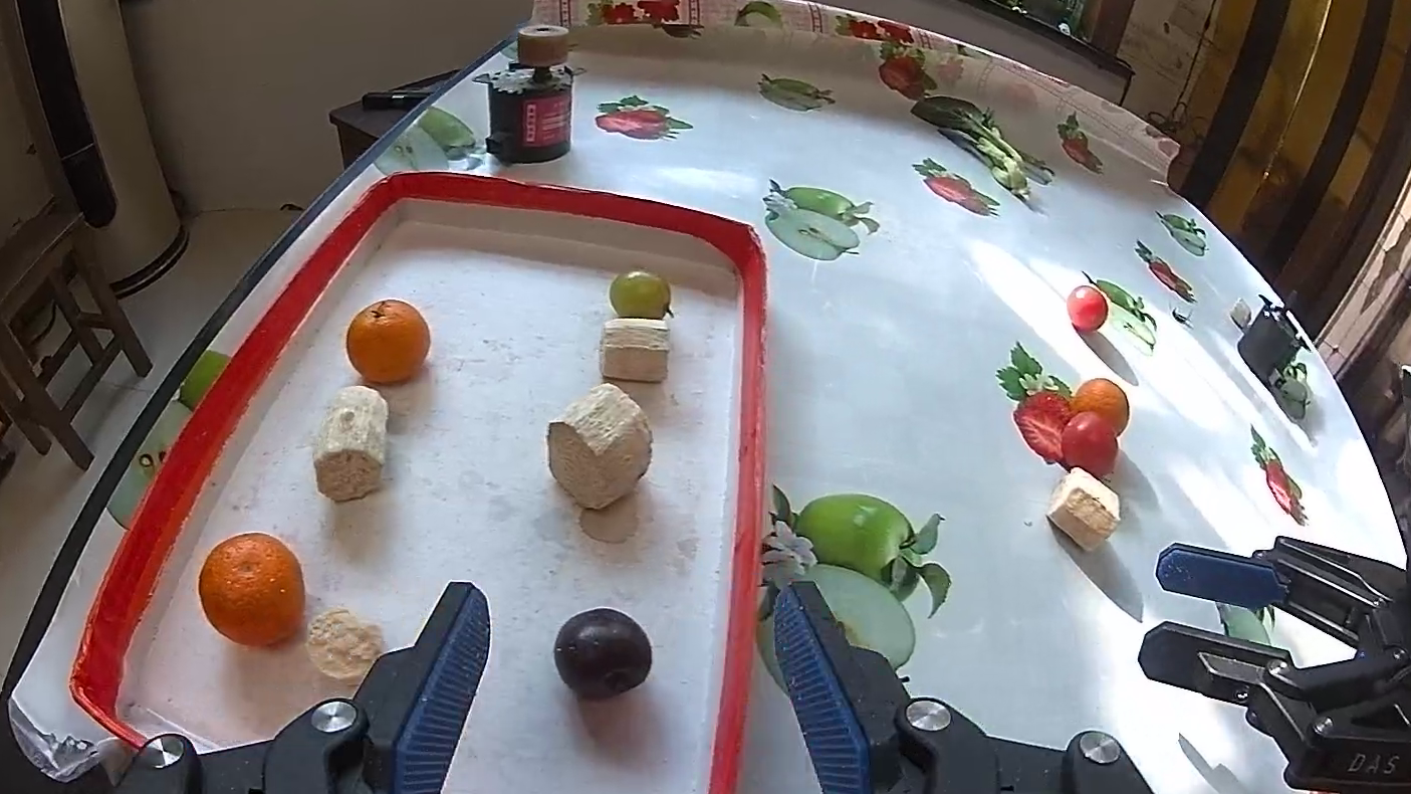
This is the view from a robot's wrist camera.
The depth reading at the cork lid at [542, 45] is 0.332 m.
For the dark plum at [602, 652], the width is 0.028 m.
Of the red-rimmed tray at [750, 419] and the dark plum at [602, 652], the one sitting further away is the red-rimmed tray.
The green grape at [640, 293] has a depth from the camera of 0.268 m.
